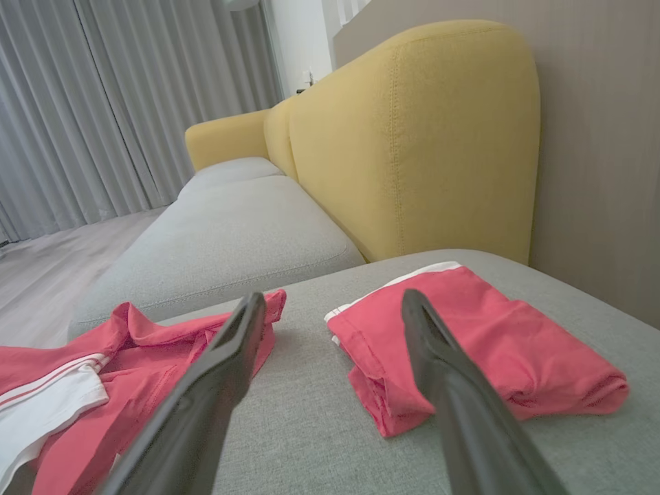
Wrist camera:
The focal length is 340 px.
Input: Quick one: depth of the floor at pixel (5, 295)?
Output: Approximately 1.800 m.
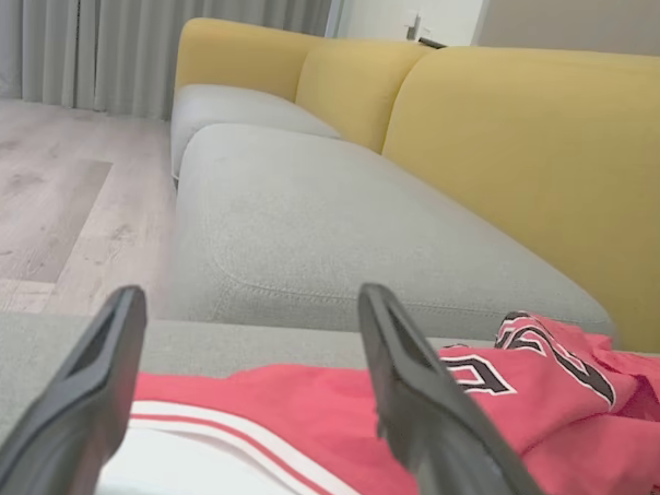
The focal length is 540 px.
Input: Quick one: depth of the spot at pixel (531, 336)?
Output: Approximately 0.323 m.
